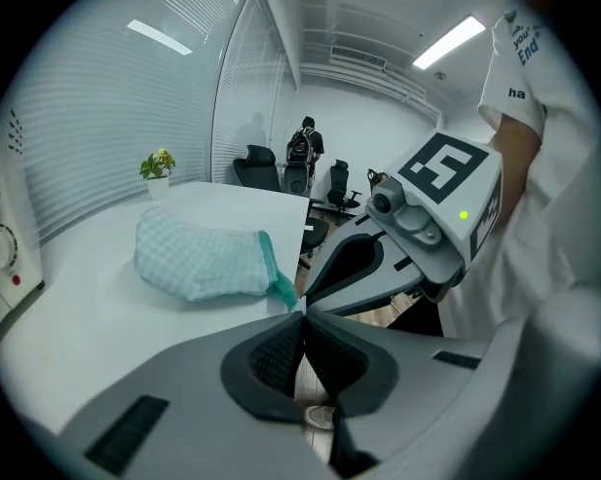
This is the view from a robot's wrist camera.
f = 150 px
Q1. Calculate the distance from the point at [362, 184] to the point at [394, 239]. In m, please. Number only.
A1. 3.221

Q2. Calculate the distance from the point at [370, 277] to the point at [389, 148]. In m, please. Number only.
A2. 3.572

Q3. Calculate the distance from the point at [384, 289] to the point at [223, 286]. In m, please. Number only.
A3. 0.149

